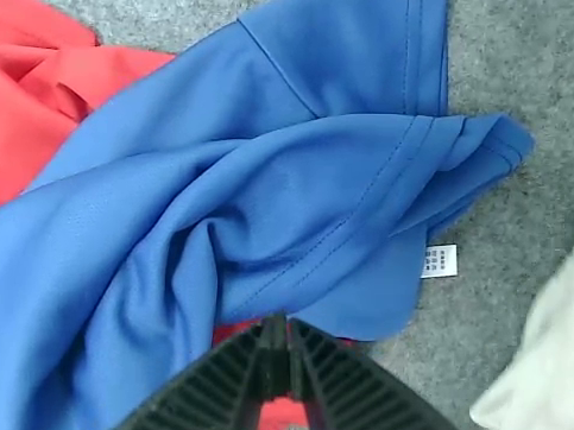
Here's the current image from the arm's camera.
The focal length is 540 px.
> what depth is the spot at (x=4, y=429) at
About 0.181 m.
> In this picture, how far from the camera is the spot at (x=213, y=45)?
About 0.223 m.
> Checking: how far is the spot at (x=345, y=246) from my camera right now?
About 0.209 m.
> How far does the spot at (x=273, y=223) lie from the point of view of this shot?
About 0.208 m.
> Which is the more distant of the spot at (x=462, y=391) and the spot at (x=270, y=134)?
The spot at (x=462, y=391).
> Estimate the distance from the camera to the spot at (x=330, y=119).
About 0.201 m.
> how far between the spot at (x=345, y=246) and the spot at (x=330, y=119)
About 0.049 m.
